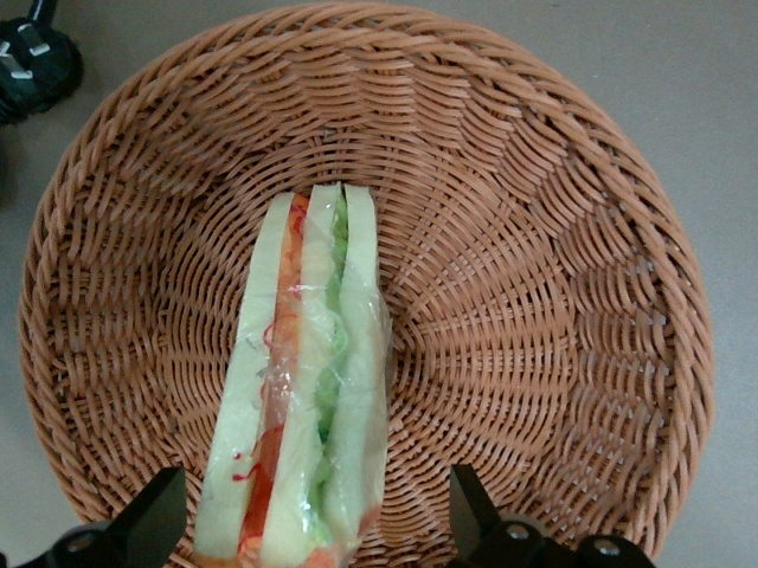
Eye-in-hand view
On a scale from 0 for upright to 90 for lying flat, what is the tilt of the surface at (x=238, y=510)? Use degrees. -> 58°
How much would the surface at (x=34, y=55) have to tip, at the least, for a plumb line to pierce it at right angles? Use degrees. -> 37°
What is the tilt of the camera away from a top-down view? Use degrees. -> 12°
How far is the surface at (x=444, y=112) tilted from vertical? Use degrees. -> 36°
